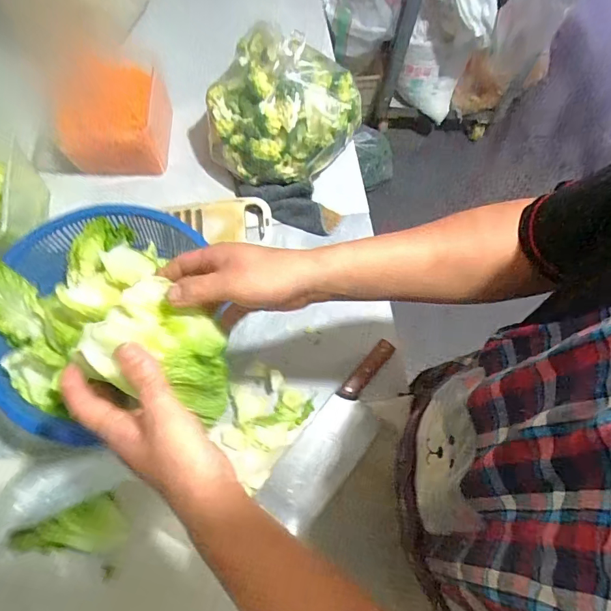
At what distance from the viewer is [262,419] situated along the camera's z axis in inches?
25.64

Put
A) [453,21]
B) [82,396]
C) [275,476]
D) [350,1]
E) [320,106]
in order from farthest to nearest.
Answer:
[453,21] > [350,1] > [320,106] > [275,476] > [82,396]

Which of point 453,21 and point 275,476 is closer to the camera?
point 275,476

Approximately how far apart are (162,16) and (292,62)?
0.952 meters

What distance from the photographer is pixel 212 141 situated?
0.768 metres

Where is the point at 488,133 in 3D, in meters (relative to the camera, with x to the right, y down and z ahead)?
(0.844, -0.794, 1.938)

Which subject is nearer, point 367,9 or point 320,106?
point 320,106

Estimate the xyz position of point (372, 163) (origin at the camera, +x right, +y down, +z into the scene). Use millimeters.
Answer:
(289, -606, 1804)

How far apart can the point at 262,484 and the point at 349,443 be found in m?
0.143

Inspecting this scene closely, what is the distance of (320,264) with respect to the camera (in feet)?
1.293

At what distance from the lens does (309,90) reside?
0.701 m

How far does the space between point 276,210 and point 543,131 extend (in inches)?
77.69

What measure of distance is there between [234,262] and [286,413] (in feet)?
1.100

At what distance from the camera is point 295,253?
1.334 ft

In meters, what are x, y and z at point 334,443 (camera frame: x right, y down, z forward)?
(0.045, 0.213, 0.641)

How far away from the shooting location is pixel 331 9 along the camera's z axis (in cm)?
134.8

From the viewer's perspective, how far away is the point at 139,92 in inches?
28.98

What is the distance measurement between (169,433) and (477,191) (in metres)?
2.346

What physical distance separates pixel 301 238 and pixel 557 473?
0.592m

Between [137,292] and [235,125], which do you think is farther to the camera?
[235,125]

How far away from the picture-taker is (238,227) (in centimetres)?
76.4

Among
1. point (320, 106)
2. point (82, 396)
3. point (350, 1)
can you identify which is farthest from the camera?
point (350, 1)

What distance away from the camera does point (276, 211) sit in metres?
0.770
